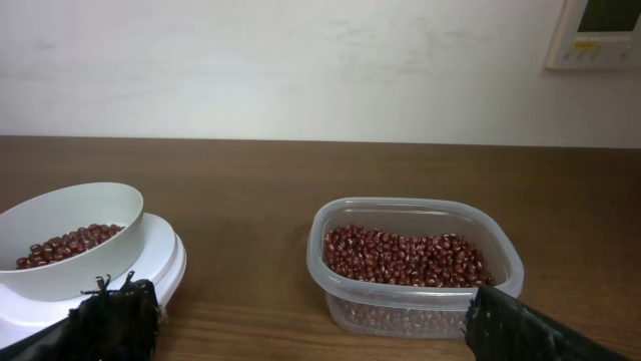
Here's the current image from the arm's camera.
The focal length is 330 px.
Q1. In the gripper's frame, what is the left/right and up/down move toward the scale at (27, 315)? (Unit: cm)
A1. left by 22.4, down by 12.7

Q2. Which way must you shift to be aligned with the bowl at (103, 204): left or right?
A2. left

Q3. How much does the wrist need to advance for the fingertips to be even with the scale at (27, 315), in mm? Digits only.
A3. 109

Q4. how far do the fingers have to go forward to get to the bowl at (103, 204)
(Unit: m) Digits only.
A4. 0.212

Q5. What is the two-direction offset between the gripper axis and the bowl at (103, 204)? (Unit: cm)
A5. left by 21.7, down by 8.6

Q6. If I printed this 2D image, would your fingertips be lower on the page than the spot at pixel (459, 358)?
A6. no

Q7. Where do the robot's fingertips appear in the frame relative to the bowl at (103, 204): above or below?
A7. below

